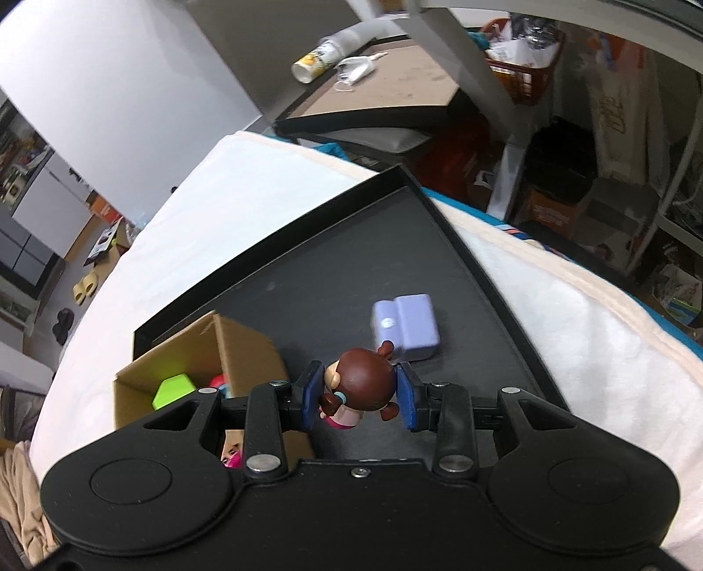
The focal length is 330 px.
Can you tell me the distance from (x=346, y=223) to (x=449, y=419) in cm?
29.5

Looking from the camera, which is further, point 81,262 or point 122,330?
point 81,262

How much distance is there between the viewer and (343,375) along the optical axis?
0.408ft

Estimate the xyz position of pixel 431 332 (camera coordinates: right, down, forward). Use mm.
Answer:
(51, 29, 232)

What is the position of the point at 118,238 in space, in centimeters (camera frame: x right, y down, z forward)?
(-113.5, -25.0, 121.3)

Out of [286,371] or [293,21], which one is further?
[293,21]

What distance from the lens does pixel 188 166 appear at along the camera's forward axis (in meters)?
1.33

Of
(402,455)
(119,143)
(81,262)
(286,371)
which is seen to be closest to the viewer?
(402,455)

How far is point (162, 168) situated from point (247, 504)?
1.62 m

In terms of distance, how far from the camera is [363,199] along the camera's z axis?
340mm

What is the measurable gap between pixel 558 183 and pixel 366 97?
399mm

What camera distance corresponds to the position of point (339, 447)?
248 millimetres

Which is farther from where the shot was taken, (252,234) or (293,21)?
(293,21)

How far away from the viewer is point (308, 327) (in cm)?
30.9

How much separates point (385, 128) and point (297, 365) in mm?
357

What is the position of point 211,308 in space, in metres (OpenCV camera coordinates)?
(-0.179, 0.020, 0.365)

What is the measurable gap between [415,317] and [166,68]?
5.019ft

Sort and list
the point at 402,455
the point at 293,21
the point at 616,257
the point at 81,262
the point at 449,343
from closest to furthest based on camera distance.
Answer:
1. the point at 402,455
2. the point at 449,343
3. the point at 293,21
4. the point at 616,257
5. the point at 81,262

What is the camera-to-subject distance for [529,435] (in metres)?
0.06

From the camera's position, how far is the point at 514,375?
229mm

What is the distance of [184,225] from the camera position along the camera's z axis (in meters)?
0.49

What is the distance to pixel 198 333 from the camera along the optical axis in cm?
23.6

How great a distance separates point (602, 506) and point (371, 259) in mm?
293
